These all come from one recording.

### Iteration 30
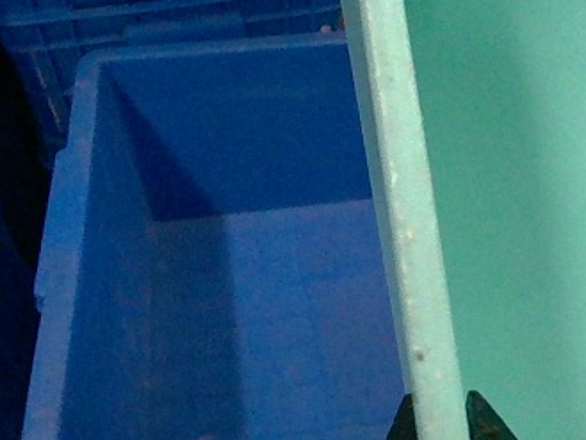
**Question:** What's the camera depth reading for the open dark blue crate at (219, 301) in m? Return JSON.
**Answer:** {"answer_m": 0.580}

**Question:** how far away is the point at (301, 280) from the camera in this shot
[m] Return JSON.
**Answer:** {"answer_m": 0.590}

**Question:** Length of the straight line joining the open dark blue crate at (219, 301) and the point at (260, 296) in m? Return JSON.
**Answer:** {"answer_m": 0.032}


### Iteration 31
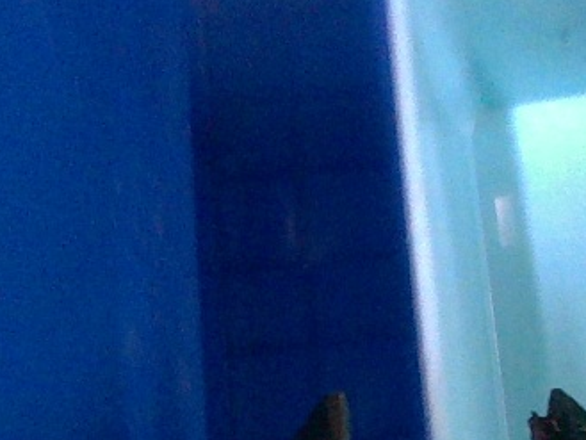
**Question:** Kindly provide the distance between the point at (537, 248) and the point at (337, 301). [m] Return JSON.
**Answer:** {"answer_m": 0.065}

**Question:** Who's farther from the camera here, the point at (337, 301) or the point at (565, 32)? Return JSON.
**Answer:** {"answer": "point at (337, 301)"}

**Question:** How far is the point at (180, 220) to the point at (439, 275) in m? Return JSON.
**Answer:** {"answer_m": 0.107}


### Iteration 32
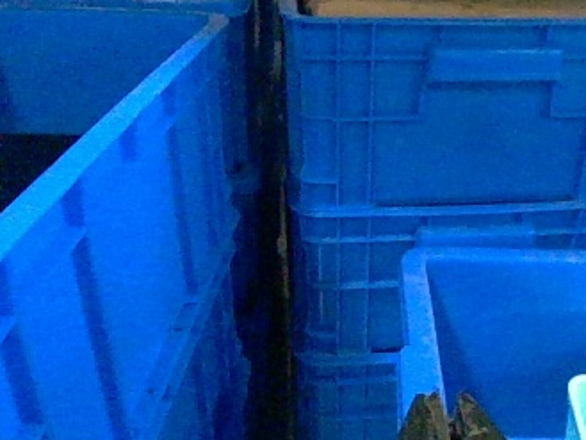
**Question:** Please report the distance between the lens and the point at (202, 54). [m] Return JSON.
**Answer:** {"answer_m": 0.455}

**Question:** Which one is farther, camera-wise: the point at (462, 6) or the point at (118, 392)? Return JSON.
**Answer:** {"answer": "point at (462, 6)"}

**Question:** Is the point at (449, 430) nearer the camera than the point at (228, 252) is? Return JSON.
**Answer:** {"answer": true}

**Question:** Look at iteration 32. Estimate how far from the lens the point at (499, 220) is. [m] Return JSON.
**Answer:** {"answer_m": 0.616}

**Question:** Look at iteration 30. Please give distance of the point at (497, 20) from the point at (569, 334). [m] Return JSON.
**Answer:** {"answer_m": 0.077}

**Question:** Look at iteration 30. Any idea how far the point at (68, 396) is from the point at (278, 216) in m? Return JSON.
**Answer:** {"answer_m": 0.329}

